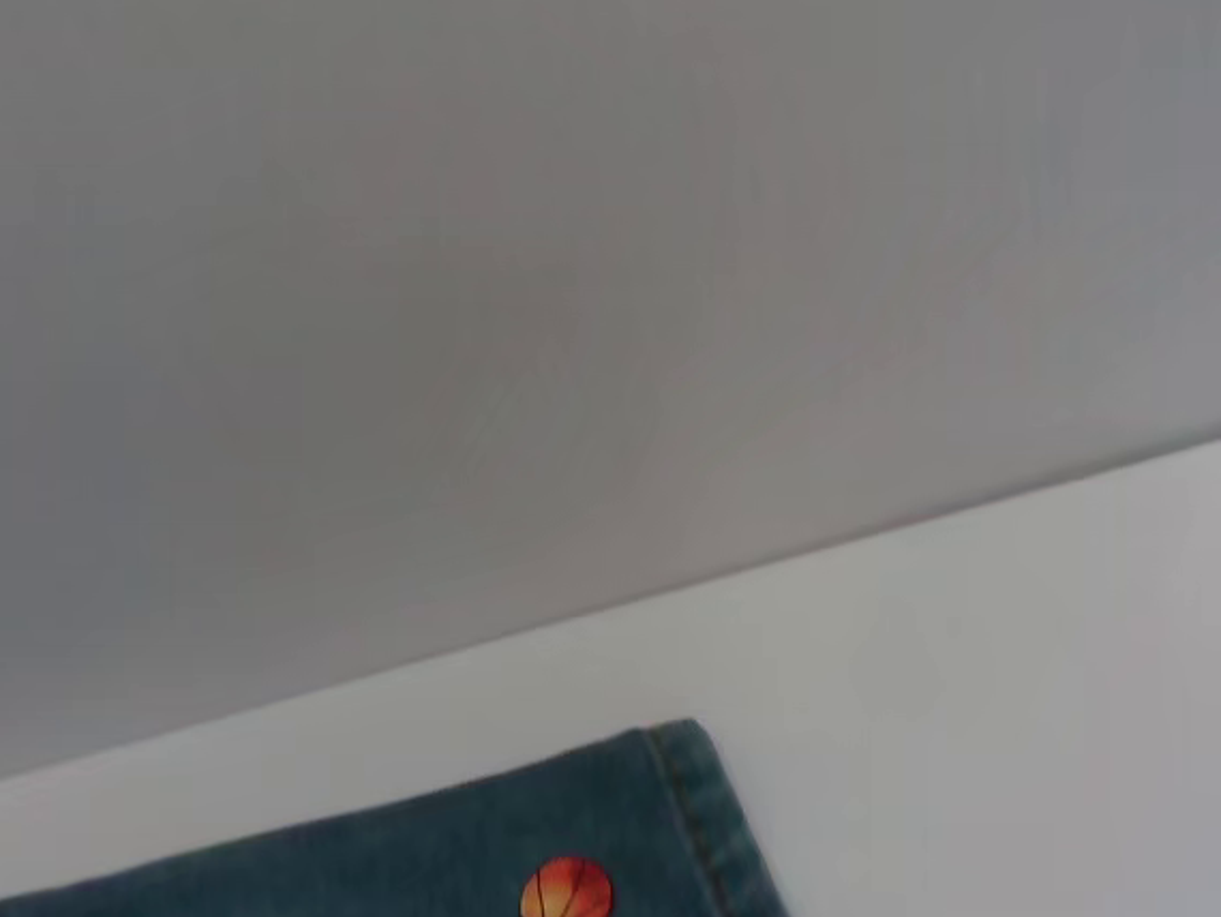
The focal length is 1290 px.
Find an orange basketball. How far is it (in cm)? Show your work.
Location: (568, 903)
Edge pixels: (521, 902), (613, 902)
Apparent size = 613 - 521 = 92 px
Real size ≈ 2.8 cm
Depth = focal length * real size / apparent size = 1290 * 2.8 / 92 = 39.3 cm
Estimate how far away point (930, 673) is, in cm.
41.9
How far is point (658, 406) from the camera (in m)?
0.43
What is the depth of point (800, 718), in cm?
41.8
